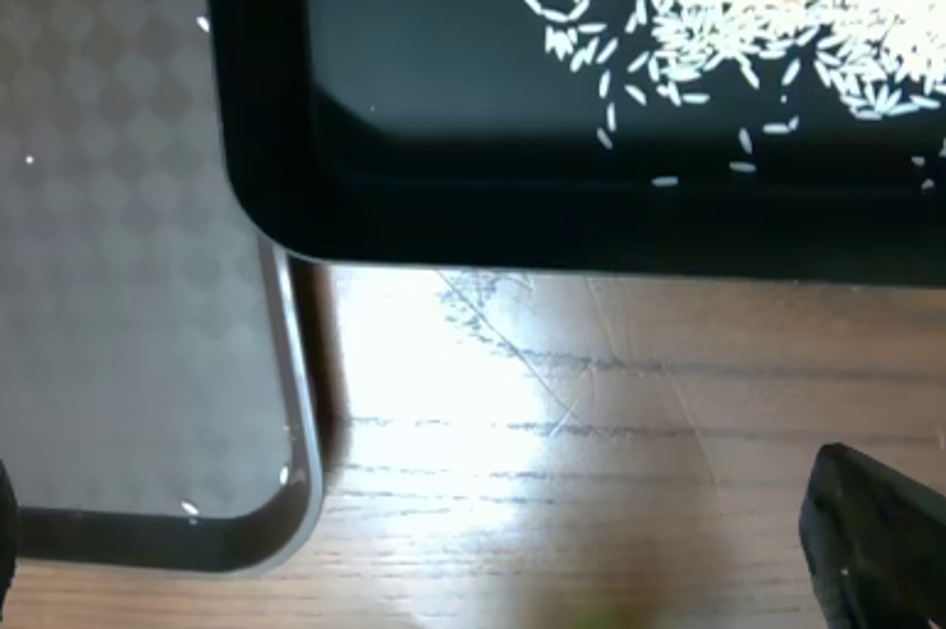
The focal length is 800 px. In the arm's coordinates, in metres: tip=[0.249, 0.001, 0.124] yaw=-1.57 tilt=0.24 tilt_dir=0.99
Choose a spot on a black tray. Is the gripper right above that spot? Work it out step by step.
Black tray: pixel (426, 158)
Where the gripper would land: (486, 234)
Gap right in the picture: about -0.020 m
Gap up in the picture: about 0.014 m
Picture right, in the arm's axes = (cos(yaw), sin(yaw)) = (cos(-1.57), sin(-1.57)) = (0.001, -1.000)
Picture up, in the arm's axes = (-sin(yaw), cos(yaw)) = (1.000, 0.001)
Move = gap right * picture right + gap up * picture up = -0.020 * (0.001, -1.000) + 0.014 * (1.000, 0.001) = (0.014, 0.020) m
Goal = tip + move = (0.249, 0.001) + (0.014, 0.020) = (0.263, 0.021) m
Distance to move = sqrt(0.014^2 + 0.020^2) = 0.024 m
Lined up (within 0.02 m)? 0.024 >= 0.02, so no
